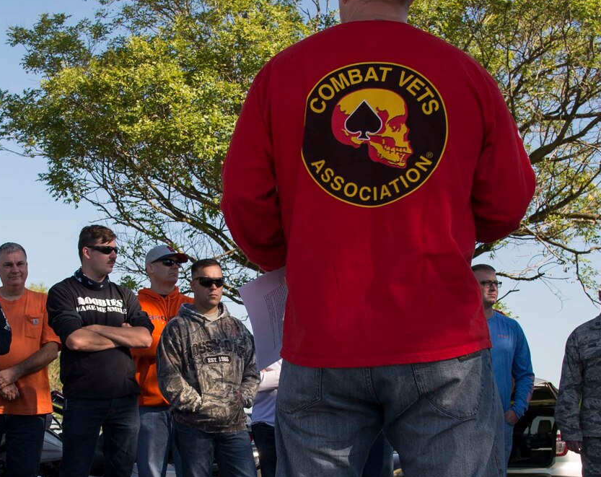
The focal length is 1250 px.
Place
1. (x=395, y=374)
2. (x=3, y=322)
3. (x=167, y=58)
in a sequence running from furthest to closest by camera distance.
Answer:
(x=167, y=58)
(x=3, y=322)
(x=395, y=374)

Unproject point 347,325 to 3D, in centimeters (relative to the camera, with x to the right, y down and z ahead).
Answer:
(12, 23, 330)

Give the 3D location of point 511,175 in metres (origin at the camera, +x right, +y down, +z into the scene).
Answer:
(0.59, -0.18, 3.46)

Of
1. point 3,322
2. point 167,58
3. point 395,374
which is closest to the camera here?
point 395,374

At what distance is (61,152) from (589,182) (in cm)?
980

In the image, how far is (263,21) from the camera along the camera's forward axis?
22.0 metres

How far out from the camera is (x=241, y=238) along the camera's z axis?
3.62 metres

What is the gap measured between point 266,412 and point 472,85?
549 cm

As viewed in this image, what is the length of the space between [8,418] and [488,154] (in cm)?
562

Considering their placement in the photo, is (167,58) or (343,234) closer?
(343,234)

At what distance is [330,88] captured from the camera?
11.2 feet

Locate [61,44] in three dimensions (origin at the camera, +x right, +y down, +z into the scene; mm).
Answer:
(-4657, -3798, 25061)

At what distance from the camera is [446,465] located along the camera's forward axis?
129 inches

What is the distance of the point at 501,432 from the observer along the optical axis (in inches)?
133

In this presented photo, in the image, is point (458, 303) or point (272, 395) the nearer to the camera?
point (458, 303)

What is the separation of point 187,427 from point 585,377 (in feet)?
9.45

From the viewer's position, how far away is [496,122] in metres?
3.45

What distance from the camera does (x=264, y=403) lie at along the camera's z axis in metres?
8.67

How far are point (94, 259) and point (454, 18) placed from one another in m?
13.9

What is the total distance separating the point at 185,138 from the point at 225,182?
17.6 m

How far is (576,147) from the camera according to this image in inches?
875

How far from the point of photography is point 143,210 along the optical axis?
23.5 meters

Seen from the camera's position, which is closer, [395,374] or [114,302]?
[395,374]
